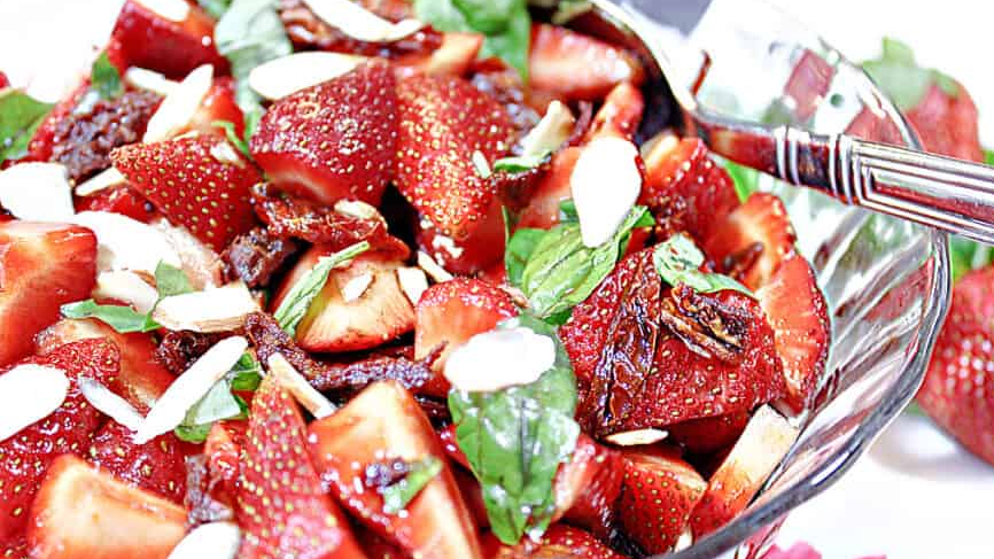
depth of the sliced strawberry at pixel column 290, row 520
Report lengths in mm.
=> Somewhere near 205mm.
depth of the strawberry slice with white flesh at pixel column 379, row 455
Report lengths in mm.
=> Somewhere near 212mm.
depth of the spot at pixel column 816, row 541
Report lengths in mm.
=> Somewhere near 270mm.
depth of the basil leaf at pixel column 520, row 441
Report lengths in mm.
=> Somewhere near 216mm.
depth of the spot at pixel column 331, row 473
Report lengths in mm.
=> Somewhere near 211mm.
depth of the sliced almond at pixel column 355, row 16
Report lengths in mm.
=> Somewhere near 290mm.
Let me check the distance from the basil leaf at pixel column 520, row 441 to the strawberry slice with white flesh at pixel column 379, row 455. Report lengths in mm.
=> Around 18mm.
